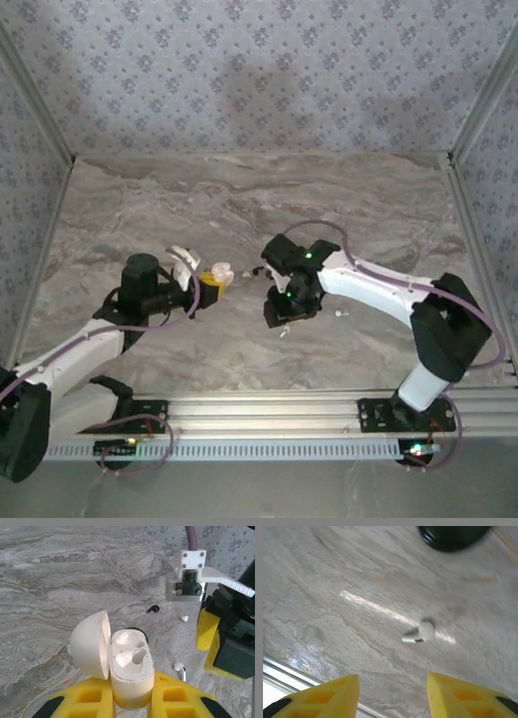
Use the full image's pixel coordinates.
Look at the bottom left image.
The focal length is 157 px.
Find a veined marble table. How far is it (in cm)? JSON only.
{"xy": [60, 586], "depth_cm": 31.3}
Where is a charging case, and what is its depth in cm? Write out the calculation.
Position in the image: (132, 673)
Opposite edges: (81, 621), (151, 690)
Size in the image = √((151 - 81)² + (690 - 621)²) = 98 px
Physical size ≈ 4.5 cm
Distance from the camera = focal length · physical size / size in the image = 157 · 4.5 / 98 = 7.2 cm
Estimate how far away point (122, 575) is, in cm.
40.6
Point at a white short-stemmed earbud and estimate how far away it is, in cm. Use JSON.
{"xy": [180, 670], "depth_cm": 27.0}
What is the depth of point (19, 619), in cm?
24.2
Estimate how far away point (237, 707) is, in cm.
26.0
